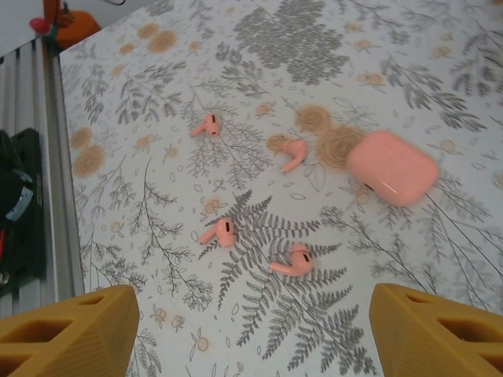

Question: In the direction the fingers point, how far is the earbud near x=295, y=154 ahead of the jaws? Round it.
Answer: Roughly 18 centimeters.

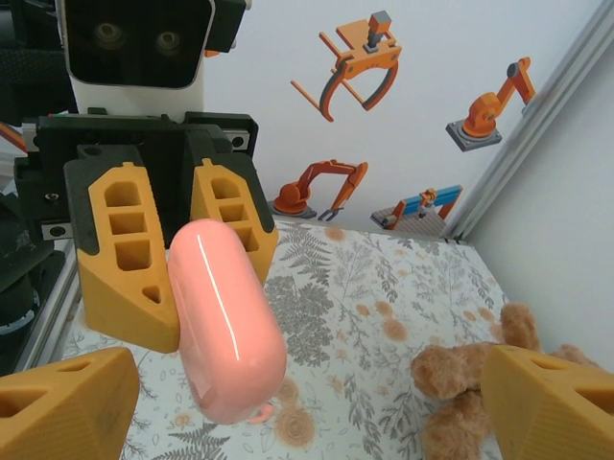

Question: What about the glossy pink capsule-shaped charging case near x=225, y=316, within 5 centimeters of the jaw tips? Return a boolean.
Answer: True

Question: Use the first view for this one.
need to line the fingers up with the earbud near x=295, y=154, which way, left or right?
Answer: Right.

